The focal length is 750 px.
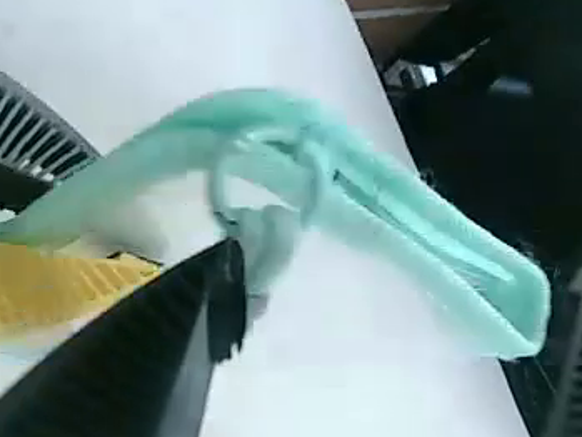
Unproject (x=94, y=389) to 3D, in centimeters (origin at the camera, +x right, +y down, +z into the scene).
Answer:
(-2.4, 2.1, 9.6)

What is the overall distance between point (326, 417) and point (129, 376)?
340mm

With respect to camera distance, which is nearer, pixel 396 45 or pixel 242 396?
pixel 242 396

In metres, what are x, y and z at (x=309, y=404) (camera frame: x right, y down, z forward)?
(0.010, 0.101, 0.422)

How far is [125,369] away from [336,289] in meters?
0.367

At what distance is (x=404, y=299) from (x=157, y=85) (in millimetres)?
210

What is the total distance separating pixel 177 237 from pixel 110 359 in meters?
0.304

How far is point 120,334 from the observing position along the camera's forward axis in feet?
0.359

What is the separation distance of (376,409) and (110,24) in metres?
0.271

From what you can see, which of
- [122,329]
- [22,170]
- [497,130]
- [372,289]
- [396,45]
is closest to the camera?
[122,329]

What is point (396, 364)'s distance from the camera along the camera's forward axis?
47.3cm

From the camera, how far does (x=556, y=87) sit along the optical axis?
619 mm

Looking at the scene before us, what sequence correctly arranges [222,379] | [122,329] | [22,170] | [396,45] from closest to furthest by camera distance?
[122,329] → [22,170] → [222,379] → [396,45]

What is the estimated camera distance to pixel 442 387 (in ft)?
1.611

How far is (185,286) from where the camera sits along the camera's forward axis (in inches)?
4.89

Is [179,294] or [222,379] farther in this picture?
[222,379]

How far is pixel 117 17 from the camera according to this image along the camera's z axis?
1.415 ft

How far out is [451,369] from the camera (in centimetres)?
50.2

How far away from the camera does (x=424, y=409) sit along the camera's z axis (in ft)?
1.554

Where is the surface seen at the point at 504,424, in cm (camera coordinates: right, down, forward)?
(14.3, 13.7, 51.5)

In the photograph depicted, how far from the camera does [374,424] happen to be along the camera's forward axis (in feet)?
1.460
